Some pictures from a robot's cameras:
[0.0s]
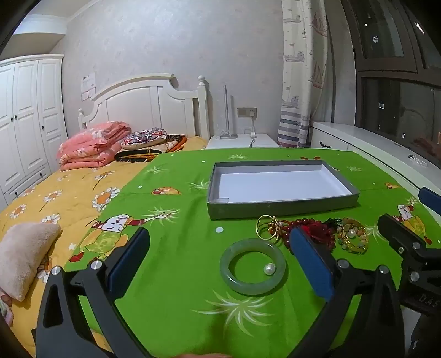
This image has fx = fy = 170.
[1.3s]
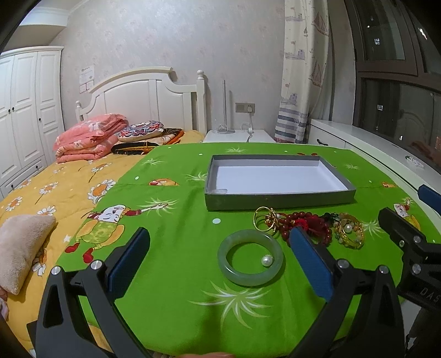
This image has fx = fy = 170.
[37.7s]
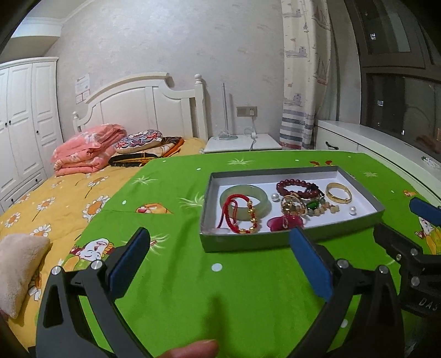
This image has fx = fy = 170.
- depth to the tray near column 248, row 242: 19.1 cm
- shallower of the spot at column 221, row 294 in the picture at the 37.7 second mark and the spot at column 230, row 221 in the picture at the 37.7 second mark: the spot at column 221, row 294 in the picture at the 37.7 second mark
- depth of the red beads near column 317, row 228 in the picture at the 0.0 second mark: 19.9 cm
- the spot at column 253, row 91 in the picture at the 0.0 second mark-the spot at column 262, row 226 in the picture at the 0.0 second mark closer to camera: the spot at column 262, row 226 in the picture at the 0.0 second mark
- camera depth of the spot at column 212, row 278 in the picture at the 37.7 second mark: 16.9 cm
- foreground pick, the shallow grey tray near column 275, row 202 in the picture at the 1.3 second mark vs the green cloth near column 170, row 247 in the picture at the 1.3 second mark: the green cloth
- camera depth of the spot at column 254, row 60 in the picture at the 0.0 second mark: 118.7 cm
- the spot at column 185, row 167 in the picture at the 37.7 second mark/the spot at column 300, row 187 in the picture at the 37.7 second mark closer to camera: the spot at column 300, row 187 in the picture at the 37.7 second mark
